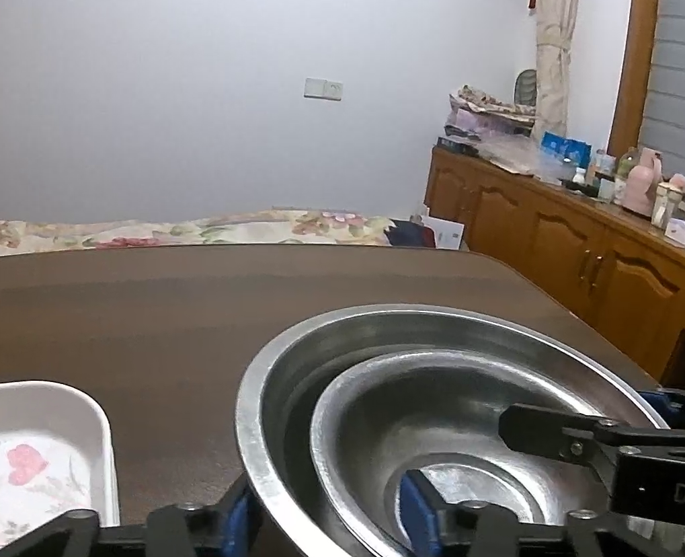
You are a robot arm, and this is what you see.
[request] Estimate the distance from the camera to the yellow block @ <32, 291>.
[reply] not found
[request] More than 3 m between the camera and the bed @ <171, 230>? Reply YES or NO.
[reply] NO
[request] does the camera sit more than 0.6 m from the spot at <680, 20>
Reply YES or NO.
[reply] YES
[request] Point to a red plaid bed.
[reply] not found
[request] Tell me the distance between the camera and the spot at <606, 140>.
[reply] approximately 1.85 m
[request] is the camera less than 0.3 m away from the big bowl @ <279, 385>
Reply YES or NO.
[reply] YES
